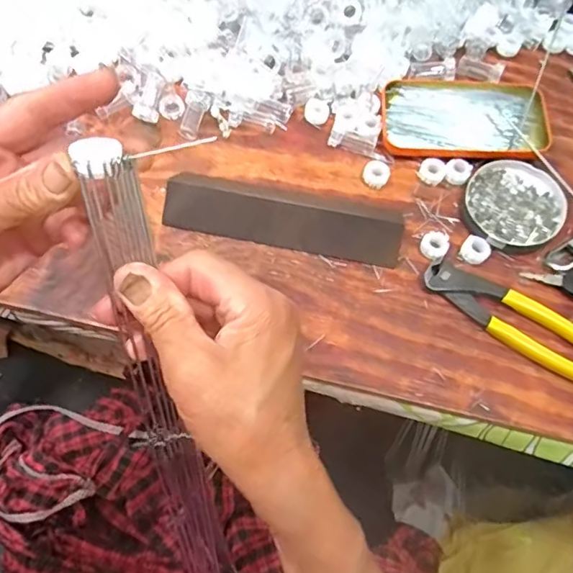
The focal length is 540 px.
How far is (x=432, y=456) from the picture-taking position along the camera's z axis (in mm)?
1032

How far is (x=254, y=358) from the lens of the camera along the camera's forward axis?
247 millimetres

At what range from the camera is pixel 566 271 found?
17.05 inches

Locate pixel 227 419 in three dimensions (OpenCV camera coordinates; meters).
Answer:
(-0.026, 0.059, 0.238)

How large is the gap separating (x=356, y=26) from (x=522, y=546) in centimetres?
85.2

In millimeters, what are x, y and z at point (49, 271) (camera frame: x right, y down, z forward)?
(-191, -12, 433)

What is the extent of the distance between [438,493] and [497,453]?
0.177 m

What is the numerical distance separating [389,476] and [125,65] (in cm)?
85.7

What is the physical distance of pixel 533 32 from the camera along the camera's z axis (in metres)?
0.515

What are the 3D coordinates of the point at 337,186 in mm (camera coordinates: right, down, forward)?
(45, -88, 472)

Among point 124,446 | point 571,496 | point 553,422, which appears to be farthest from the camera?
point 571,496

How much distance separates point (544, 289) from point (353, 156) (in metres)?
0.195

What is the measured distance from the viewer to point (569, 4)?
1.704 feet

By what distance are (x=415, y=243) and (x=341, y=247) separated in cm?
6.2

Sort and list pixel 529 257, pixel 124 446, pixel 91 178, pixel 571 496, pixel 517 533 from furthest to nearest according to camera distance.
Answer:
1. pixel 571 496
2. pixel 517 533
3. pixel 124 446
4. pixel 529 257
5. pixel 91 178

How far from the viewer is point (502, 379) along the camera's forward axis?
16.02 inches

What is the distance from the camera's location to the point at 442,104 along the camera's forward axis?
49.1cm

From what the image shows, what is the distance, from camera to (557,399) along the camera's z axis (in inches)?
15.92

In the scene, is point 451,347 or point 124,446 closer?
point 451,347

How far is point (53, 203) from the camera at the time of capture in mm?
247

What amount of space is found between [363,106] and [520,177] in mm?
150

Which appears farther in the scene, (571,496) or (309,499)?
(571,496)

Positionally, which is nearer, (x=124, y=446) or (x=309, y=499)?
(x=309, y=499)
